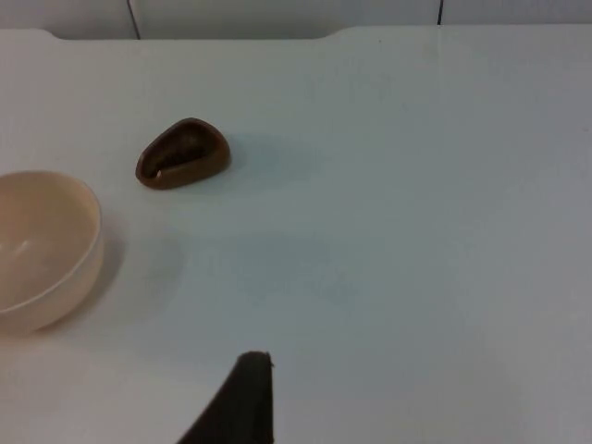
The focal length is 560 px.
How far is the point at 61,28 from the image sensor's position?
76.5 centimetres

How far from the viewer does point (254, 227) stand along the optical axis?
0.518 meters

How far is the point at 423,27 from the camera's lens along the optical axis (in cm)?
72.5

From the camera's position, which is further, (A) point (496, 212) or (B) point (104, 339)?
(A) point (496, 212)

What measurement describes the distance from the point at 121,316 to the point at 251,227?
13.7 cm

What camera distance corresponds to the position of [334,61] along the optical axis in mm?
687

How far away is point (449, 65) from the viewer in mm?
667

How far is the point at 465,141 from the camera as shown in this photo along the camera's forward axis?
579mm

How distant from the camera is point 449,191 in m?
0.534

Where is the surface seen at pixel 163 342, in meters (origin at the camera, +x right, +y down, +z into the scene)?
(-0.103, 0.082, 0.445)

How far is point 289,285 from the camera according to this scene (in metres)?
0.473

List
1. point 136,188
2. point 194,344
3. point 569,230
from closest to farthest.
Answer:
point 194,344 → point 569,230 → point 136,188

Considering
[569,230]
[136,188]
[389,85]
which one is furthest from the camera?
[389,85]

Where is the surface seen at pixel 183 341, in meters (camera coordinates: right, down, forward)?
(-0.087, 0.082, 0.444)

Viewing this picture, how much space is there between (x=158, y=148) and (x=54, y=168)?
0.122m

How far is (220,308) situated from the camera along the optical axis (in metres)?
0.462

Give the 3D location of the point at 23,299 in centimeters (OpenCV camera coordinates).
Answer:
(-22.8, 5.2, 47.9)

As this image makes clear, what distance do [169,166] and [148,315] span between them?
0.157 m

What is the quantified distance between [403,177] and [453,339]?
7.12 inches

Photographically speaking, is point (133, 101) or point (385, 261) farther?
point (133, 101)

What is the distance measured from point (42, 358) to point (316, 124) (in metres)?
0.351

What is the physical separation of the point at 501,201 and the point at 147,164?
334 mm
